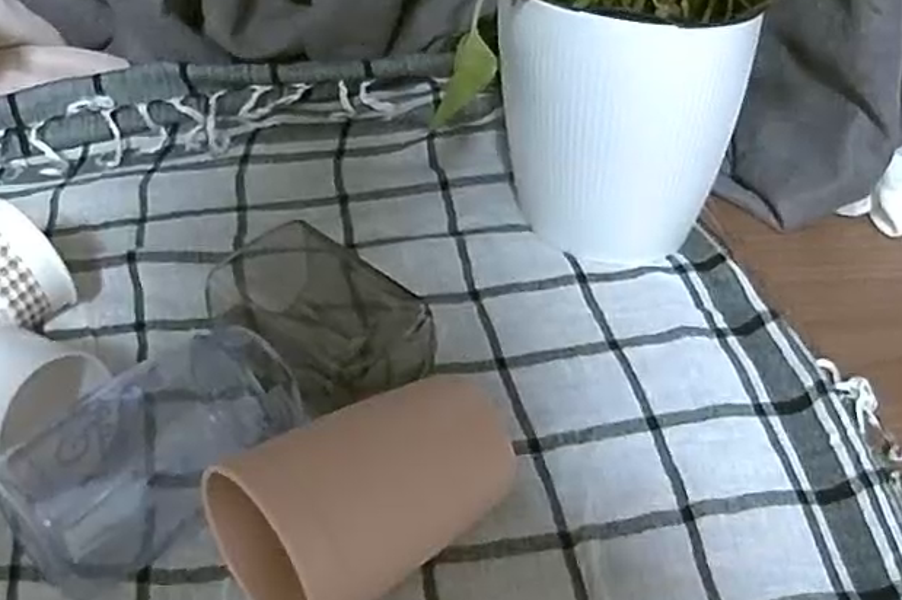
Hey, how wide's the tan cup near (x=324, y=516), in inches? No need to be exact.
About 3 inches.
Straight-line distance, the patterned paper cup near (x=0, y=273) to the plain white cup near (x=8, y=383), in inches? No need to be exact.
approx 4 inches
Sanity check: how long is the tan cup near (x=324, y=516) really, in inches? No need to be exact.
Roughly 5 inches.
